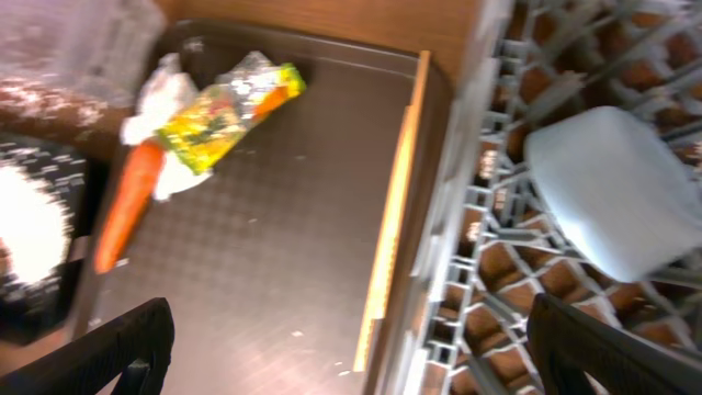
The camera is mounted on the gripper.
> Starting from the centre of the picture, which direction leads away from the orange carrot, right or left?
right
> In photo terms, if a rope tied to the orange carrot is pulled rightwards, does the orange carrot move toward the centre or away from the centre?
toward the centre
